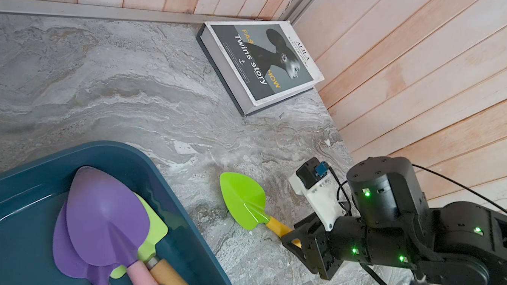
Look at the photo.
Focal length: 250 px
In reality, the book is 17.7 cm wide.
